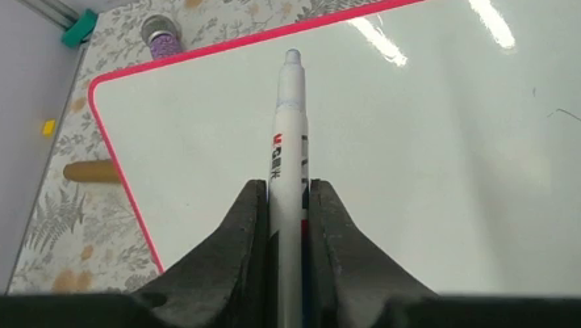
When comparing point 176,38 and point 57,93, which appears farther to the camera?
point 57,93

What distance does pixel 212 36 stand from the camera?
0.797 m

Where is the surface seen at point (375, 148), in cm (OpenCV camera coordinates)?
(5.5, -1.0, 37.3)

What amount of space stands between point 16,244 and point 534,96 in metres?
0.860

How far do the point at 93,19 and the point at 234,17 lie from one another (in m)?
0.360

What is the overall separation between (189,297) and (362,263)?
28 millimetres

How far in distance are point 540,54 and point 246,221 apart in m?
0.248

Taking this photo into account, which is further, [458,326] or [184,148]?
[184,148]

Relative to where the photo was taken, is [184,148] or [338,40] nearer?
[338,40]

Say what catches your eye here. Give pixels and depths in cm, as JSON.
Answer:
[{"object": "white marker", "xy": [289, 144], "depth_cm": 14.6}, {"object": "board", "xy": [465, 158], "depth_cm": 34.7}]

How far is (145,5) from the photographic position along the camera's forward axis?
92.4 cm

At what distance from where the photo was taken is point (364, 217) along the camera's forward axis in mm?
401

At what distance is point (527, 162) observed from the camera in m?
0.330

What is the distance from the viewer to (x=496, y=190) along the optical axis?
0.347 m

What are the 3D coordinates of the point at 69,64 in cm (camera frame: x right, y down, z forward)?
(-41.1, -18.5, 104.3)

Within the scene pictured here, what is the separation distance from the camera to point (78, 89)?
3.085 feet

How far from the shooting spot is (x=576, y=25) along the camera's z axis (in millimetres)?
285

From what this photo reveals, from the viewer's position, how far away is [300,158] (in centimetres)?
14.3
